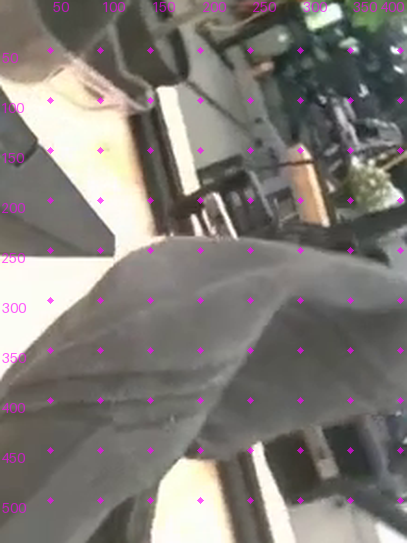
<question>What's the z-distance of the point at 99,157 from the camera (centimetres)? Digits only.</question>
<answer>64.6</answer>
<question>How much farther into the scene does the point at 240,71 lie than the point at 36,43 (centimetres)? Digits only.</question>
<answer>492.7</answer>
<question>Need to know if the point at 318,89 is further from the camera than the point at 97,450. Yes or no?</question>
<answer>Yes.</answer>
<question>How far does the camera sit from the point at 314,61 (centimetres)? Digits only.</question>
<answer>482.3</answer>
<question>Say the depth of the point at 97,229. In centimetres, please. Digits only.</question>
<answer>9.6</answer>
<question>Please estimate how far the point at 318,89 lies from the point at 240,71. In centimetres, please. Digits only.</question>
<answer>82.2</answer>
